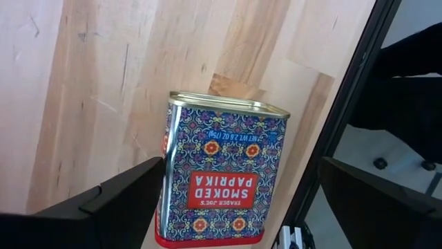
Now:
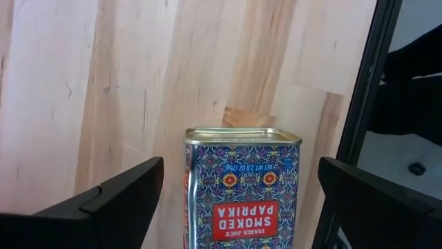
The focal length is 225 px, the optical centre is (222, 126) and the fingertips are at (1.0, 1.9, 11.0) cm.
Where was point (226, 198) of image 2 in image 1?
[206, 166]
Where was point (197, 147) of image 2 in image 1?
[180, 108]
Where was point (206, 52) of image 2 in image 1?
[199, 10]
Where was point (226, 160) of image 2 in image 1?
[210, 126]
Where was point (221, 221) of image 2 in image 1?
[197, 189]
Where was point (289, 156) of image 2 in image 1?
[275, 130]
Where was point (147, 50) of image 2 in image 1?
out of view
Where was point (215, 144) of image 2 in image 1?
[200, 108]
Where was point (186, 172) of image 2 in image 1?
[165, 135]
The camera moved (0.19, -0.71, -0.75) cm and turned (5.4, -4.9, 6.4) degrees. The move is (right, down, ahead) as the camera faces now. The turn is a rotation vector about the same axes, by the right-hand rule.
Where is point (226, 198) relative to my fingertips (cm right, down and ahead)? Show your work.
In image 1: (206, 166)
Lens distortion: small
With the camera's turn undone = (206, 166) rotated by (-5.4, 4.9, -6.4) degrees = (231, 189)
Parallax in y = 189 − 198 = -9 px, too small to triangulate
Depth by eye ≈ 12.1 cm
Right of the camera = (x − centre x) × depth / focal length = (226 − 222) × 12.1 / 225 = 0.2 cm
Down from the camera = (y − centre y) × depth / focal length = (198 − 126) × 12.1 / 225 = 3.9 cm
Offset = (right, down, depth) − fingertips = (0.2, 3.9, 12.1) − (1.0, 1.9, 11.0) = (-0.8, 2.0, 1.1) cm
Would closing now pinch that exact spot? no
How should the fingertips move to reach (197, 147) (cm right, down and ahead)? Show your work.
In image 1: (180, 108)
Lens distortion: small
With the camera's turn undone = (180, 108) rotated by (-5.4, 4.9, -6.4) degrees = (199, 133)
Parallax in y = 133 − 147 = -14 px
Pixels from centre = 133 − 126 = 7 px
Depth = (focal length × move down − pixels from centre × move ahead) / parallax = (225 × (-0.71) − 7 × (-0.75)) / (-14) = (-159.75 − (-5.25)) / (-14) = -154.5 / (-14) = 11.0 cm
Right of the camera = (x − centre x) × depth / focal length = (197 − 222) × 11.0 / 225 = -1.2 cm
Down from the camera = (y − centre y) × depth / focal length = (147 − 126) × 11.0 / 225 = 1.0 cm
Offset = (right, down, depth) − fingertips = (-1.2, 1.0, 11.0) − (1.0, 1.9, 11.0) = (-2.2, -0.9, 0.0) cm
Would closing now pinch that exact spot? maybe
